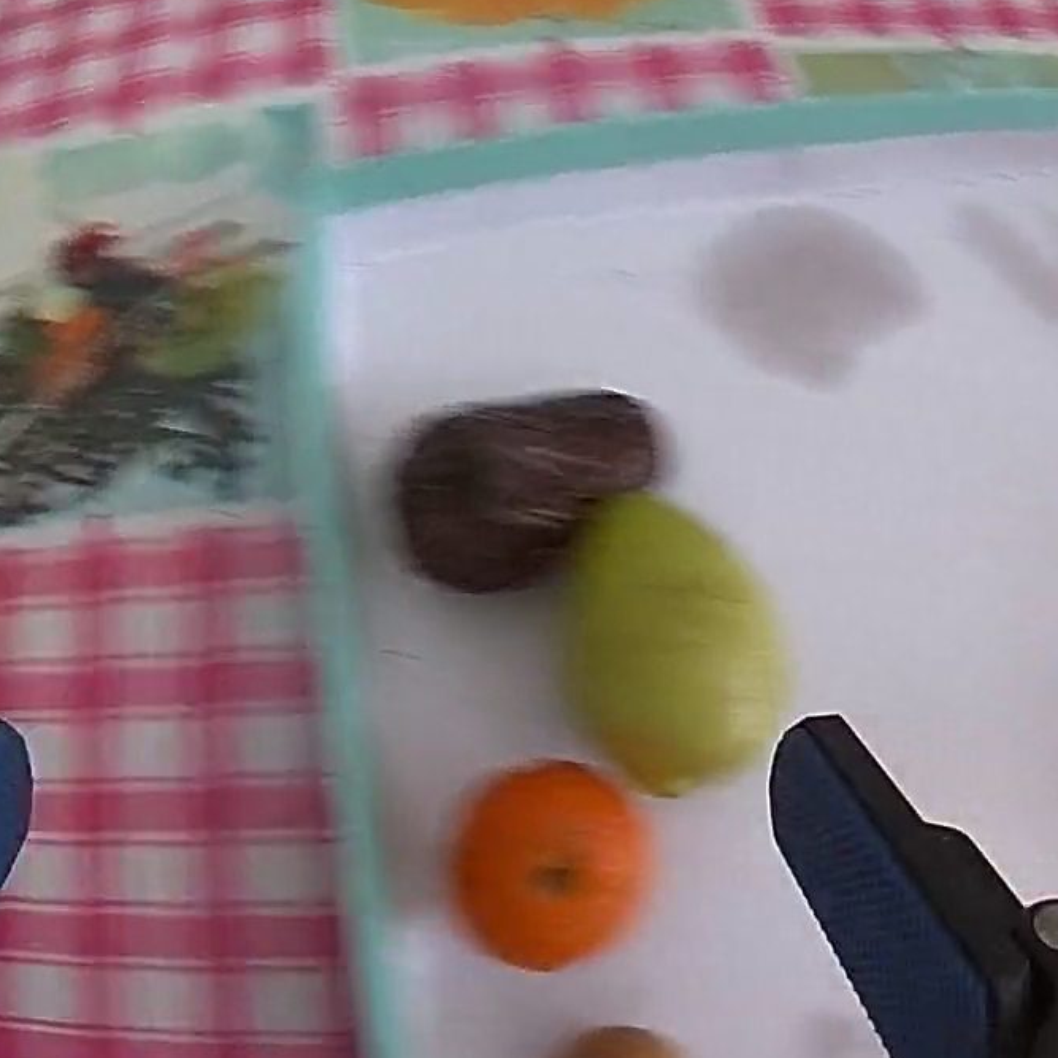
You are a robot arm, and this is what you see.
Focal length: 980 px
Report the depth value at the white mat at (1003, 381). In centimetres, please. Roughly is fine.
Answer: That's 19 centimetres.
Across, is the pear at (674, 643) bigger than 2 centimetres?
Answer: Yes.
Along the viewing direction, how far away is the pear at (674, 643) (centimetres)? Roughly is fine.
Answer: It's roughly 15 centimetres from the lens.
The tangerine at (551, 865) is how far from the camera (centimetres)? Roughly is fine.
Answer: That's 14 centimetres.
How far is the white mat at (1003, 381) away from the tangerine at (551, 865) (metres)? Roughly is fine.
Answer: 0.15 metres
